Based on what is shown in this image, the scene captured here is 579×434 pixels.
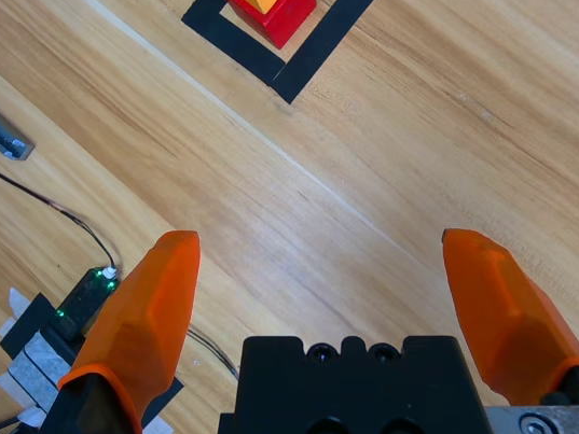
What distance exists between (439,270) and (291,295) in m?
0.10

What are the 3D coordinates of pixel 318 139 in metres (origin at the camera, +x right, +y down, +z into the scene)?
(0.020, -0.052, 0.286)

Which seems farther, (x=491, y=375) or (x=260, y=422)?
(x=491, y=375)

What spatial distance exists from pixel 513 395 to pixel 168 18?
1.020 feet

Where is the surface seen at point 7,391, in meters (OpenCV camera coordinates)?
(-0.220, 0.136, 0.333)

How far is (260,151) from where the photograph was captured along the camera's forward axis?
294mm

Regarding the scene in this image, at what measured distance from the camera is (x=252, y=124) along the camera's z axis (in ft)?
0.97

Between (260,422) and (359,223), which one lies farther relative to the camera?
(359,223)

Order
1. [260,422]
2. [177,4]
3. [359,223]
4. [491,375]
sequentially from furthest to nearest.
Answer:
[177,4], [359,223], [491,375], [260,422]

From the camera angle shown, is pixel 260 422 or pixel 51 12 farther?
pixel 51 12

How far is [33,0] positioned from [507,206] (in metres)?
0.37

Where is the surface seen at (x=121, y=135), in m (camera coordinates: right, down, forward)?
(-0.123, -0.060, 0.314)

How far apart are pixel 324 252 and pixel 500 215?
0.382 ft

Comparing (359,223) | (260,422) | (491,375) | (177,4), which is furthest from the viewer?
(177,4)

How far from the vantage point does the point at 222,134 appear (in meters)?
0.30

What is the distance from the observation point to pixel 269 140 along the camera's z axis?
29.2 centimetres

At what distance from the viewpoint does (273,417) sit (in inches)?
2.66

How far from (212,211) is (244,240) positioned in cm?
3.1

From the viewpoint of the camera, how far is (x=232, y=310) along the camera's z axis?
29.9 centimetres

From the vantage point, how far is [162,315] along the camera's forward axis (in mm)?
108

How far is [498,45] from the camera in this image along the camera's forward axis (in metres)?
0.26

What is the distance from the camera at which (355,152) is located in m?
0.28

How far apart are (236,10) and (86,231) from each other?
19.2 cm
